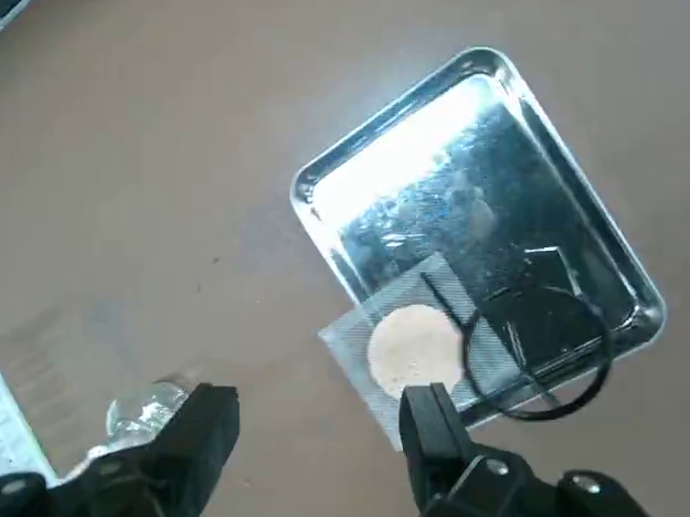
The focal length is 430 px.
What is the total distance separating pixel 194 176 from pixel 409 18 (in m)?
0.237

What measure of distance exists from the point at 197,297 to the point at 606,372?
375 millimetres

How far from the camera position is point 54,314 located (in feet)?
1.556

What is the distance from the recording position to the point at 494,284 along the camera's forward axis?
0.356 m

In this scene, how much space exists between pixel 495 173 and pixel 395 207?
0.278 ft

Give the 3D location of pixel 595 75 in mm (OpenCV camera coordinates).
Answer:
(189, -138, 318)

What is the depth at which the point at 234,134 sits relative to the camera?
395mm

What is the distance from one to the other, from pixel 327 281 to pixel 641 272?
9.81 inches

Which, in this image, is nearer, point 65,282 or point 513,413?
point 513,413

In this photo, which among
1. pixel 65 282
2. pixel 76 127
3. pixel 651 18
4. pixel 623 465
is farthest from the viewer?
pixel 65 282

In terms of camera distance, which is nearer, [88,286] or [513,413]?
[513,413]

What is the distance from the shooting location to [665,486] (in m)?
0.344

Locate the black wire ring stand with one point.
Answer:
(539, 350)

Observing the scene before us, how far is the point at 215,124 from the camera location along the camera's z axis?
39.9cm

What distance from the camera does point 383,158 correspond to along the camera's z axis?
0.364 metres

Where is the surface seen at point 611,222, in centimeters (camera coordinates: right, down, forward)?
(19.6, -2.7, 31.1)

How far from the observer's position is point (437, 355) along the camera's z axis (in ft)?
1.175

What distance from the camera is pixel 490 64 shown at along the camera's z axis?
0.327 m
